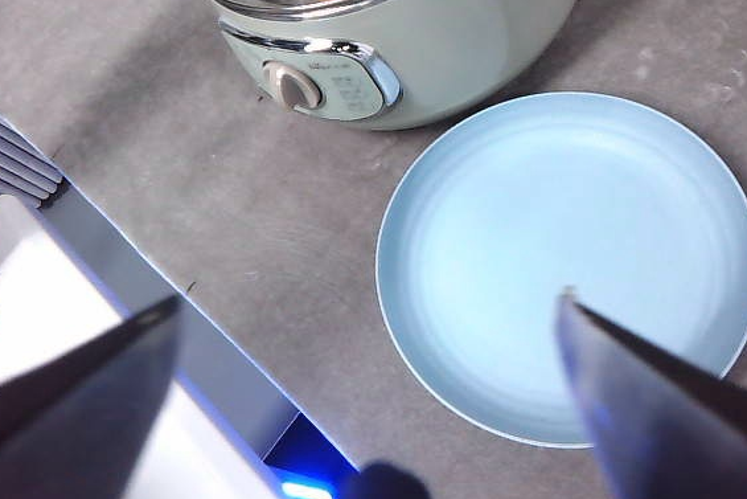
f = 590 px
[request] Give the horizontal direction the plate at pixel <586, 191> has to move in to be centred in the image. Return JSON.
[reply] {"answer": "left"}
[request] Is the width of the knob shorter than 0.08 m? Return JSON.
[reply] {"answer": true}
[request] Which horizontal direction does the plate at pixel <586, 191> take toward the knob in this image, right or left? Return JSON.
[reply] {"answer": "left"}
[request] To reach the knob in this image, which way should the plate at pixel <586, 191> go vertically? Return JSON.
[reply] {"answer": "up"}
